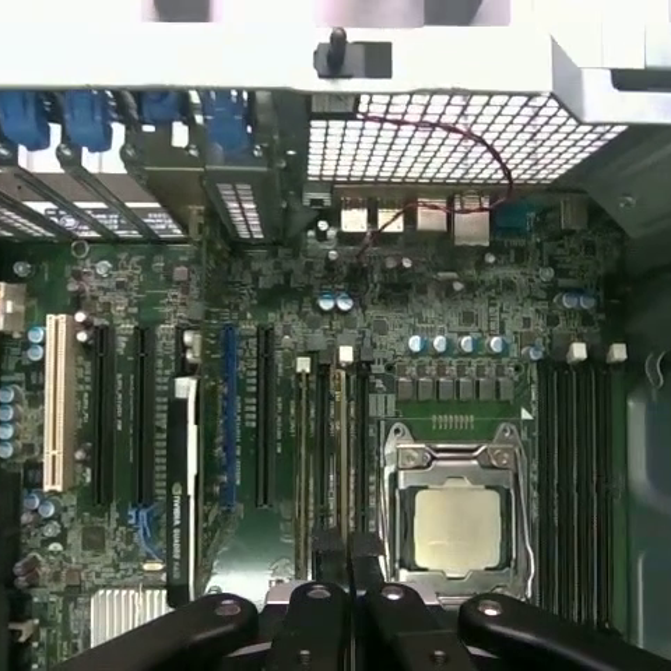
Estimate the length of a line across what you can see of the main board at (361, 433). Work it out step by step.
Physical size ≈ 31.2 cm
Opposite edges: (2, 459), (617, 415)
Apparent size = √((617 - 2)² + (459 - 415)²) = 617 px
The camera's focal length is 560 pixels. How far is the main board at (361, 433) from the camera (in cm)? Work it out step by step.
Depth = focal length × physical size / apparent size = 560 × 31.2 / 617 = 28.3 cm
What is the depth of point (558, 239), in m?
0.287
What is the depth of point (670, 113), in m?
0.153
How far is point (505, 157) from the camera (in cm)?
22.0
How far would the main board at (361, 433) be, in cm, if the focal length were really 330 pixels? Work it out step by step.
Depth = focal length × physical size / apparent size = 330 × 31.2 / 617 = 16.7 cm
